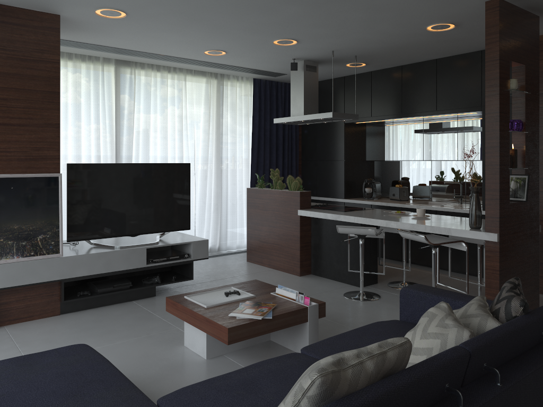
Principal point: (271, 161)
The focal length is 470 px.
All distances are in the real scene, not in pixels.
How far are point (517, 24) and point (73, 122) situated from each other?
467 centimetres

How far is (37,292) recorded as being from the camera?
3868 mm

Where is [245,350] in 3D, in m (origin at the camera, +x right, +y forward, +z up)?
(-0.18, 3.24, -1.30)

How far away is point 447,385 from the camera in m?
1.68

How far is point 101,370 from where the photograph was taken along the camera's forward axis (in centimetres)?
223

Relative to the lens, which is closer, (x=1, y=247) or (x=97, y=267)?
(x=1, y=247)

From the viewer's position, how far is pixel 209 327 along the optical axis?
287 centimetres

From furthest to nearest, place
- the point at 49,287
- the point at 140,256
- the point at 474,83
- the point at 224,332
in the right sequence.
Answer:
the point at 474,83 → the point at 140,256 → the point at 49,287 → the point at 224,332

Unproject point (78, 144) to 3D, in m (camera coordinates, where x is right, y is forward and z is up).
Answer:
(-2.26, 5.48, 0.20)

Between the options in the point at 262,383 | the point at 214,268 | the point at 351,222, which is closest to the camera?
the point at 262,383

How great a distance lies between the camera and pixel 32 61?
3.85 metres

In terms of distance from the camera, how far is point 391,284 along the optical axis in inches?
194

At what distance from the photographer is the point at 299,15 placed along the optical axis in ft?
13.1

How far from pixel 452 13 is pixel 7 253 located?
411 cm

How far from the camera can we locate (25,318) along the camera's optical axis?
3.81 meters

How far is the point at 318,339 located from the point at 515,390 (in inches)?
69.6

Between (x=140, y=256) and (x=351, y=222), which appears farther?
(x=351, y=222)

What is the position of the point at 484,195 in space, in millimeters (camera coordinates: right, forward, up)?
(2363, 5199, -373)

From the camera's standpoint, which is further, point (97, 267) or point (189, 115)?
point (189, 115)

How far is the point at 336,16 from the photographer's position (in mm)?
4024

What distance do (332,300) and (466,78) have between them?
9.70 feet

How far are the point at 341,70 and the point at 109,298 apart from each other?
4.08 metres

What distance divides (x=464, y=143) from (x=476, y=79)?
3.09 ft
